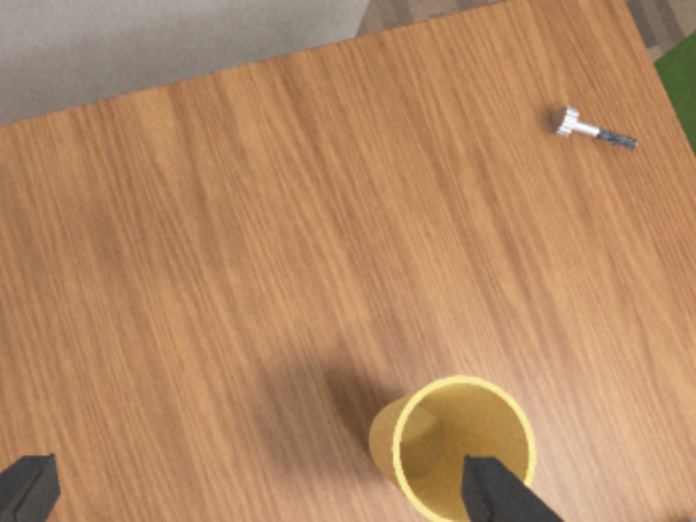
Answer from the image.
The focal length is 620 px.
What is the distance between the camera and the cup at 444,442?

36.3 centimetres

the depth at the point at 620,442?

39.1 centimetres

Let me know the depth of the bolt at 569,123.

41.4 centimetres

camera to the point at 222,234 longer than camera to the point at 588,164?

no

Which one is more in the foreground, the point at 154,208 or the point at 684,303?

the point at 154,208

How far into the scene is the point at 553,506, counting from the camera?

37.2 centimetres

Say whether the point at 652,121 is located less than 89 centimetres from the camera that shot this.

yes

